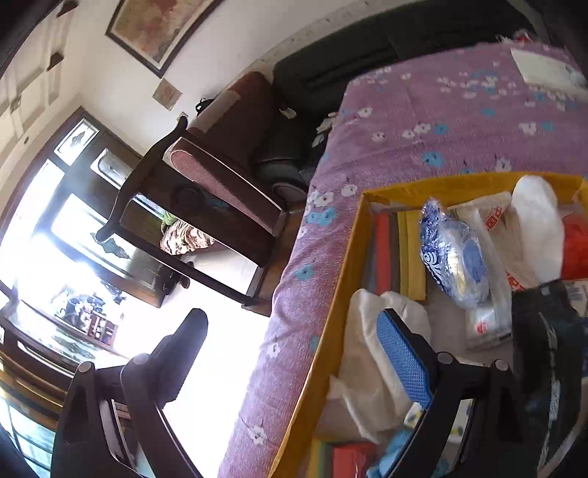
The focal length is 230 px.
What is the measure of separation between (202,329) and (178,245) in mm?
2258

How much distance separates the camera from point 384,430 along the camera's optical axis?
97 millimetres

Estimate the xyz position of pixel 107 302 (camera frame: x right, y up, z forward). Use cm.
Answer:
(-308.5, -91.5, 274.2)

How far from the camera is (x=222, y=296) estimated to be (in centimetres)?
168.1

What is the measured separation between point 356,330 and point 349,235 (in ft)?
0.334

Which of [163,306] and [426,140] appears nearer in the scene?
[426,140]

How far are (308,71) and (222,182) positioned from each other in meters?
0.889

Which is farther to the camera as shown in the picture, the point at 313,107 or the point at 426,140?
the point at 313,107

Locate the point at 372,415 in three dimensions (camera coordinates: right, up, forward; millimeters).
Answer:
(50, -106, 107)

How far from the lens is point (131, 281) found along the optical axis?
7.464 ft

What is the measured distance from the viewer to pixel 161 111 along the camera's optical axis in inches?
71.68

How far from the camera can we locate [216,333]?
4.978ft

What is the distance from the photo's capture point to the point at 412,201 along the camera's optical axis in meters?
0.173

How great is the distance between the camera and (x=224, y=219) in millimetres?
672

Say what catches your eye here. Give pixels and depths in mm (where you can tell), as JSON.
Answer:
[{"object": "black bag", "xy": [544, 342]}, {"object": "blue-and-white wrapped pack", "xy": [454, 261], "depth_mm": 102}, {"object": "wooden chair", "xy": [199, 199], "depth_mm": 628}, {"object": "white plastic bag", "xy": [529, 228]}, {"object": "yellow box", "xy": [331, 331], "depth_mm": 152}, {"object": "white cloth", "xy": [371, 368], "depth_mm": 127}]

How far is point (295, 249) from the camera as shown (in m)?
0.260

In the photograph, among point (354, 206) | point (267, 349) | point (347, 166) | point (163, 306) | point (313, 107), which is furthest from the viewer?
point (163, 306)

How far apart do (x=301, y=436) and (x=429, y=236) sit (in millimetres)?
168
